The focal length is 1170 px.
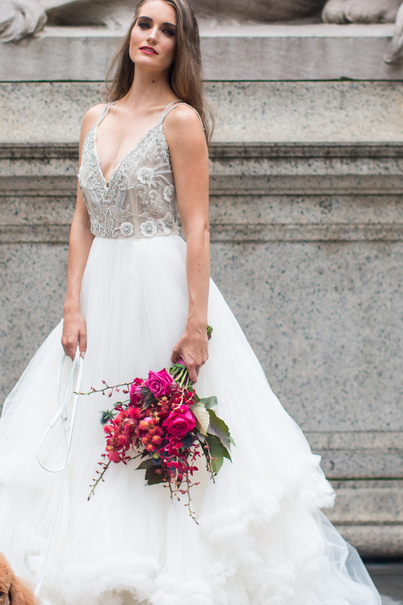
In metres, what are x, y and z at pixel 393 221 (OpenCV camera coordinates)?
(0.76, -0.32, 4.62)

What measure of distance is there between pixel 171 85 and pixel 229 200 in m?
1.07

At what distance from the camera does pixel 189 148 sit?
3430 mm

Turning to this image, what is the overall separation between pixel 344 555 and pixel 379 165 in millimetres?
1495

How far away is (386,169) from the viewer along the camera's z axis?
14.8ft

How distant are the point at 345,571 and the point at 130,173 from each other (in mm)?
1546

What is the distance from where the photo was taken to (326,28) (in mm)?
4720

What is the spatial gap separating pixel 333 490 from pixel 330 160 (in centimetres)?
133

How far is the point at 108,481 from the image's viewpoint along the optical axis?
360 centimetres

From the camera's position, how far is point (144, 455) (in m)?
3.48

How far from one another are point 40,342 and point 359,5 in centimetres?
189

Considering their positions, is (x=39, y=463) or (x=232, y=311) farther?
(x=232, y=311)

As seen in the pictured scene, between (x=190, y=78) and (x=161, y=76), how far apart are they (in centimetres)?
9

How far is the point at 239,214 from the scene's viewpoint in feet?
15.0

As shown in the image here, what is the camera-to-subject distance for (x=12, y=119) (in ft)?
14.8

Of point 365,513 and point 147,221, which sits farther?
point 365,513

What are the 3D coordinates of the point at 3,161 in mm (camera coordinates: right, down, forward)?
(-761, -541, 4460)

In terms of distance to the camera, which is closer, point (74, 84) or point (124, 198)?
point (124, 198)

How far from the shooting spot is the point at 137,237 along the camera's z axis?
11.7 ft

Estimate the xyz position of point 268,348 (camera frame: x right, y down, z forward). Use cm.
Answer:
(26, 18, 466)

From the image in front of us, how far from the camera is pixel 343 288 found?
465 centimetres
